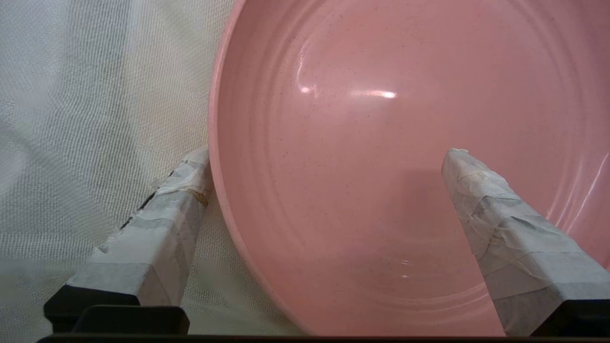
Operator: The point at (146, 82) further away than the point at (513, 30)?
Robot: No.
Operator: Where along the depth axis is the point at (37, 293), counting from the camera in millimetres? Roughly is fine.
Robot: 116 millimetres.
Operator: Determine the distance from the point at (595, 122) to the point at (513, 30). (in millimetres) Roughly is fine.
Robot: 60 millimetres.
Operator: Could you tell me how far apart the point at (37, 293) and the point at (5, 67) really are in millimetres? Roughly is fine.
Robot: 81 millimetres.
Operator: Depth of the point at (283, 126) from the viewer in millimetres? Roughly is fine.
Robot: 126 millimetres.
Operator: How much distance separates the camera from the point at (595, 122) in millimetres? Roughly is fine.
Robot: 147 millimetres.
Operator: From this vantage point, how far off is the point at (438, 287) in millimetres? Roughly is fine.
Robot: 132 millimetres.
